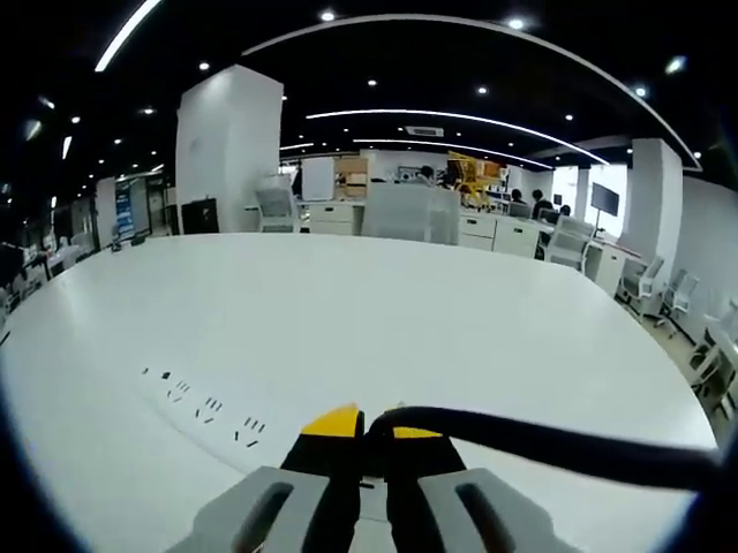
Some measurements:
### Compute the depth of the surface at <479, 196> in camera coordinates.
205.3 cm

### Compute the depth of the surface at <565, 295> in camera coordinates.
36.9 cm

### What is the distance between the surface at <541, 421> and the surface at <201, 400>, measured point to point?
27.3 cm

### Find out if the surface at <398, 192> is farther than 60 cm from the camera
yes

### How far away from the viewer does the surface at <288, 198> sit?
197.8 cm

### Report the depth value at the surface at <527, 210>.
311.6 cm

